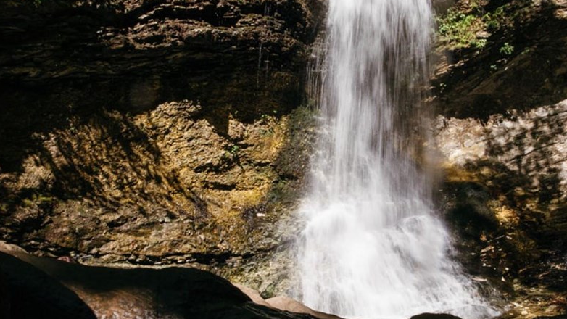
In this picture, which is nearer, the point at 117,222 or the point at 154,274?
the point at 154,274

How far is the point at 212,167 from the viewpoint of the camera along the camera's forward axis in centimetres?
837

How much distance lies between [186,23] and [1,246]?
17.5 feet

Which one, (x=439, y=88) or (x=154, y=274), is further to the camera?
(x=439, y=88)

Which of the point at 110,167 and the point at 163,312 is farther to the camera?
the point at 110,167

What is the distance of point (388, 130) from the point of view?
9.10 meters

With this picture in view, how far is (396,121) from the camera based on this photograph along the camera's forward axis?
9.10 metres

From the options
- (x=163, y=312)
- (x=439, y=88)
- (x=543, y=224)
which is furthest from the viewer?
(x=439, y=88)

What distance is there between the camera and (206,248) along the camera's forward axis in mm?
7750

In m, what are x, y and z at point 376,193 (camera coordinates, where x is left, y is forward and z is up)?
(-1.57, 8.77, -0.58)

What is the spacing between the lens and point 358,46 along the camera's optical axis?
9.18 m

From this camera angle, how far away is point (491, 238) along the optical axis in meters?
7.73

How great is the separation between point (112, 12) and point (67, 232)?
304 cm

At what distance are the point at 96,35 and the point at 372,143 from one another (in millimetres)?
4575

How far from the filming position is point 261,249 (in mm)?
7930

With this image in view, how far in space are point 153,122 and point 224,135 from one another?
108cm

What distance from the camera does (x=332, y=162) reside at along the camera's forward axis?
29.3 ft

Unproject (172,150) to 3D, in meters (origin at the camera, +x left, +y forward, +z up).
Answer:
(1.65, 8.23, 0.13)

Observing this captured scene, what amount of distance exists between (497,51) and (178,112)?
516cm

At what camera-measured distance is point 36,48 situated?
745cm

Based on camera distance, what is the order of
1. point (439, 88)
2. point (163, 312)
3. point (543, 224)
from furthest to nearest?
point (439, 88), point (543, 224), point (163, 312)

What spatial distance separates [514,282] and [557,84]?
3148 millimetres

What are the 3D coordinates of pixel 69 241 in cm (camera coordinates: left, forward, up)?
(284, 741, -110)
